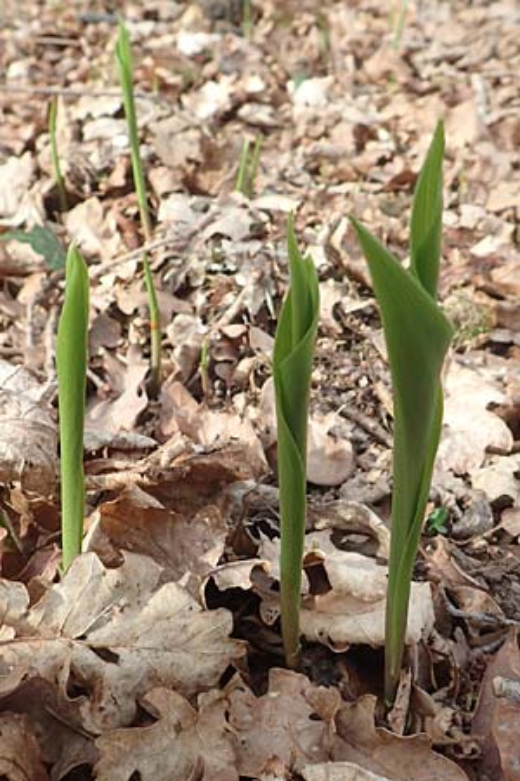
The photo places the slender green stem at (293, 431) at a depth of 387 mm.
Of the dry brown leaf at (347, 596) and the tall green sprout at (409, 384), the camera is farther from the dry brown leaf.
The true length of the slender green stem at (293, 431), not its pixel size, is 118 mm.
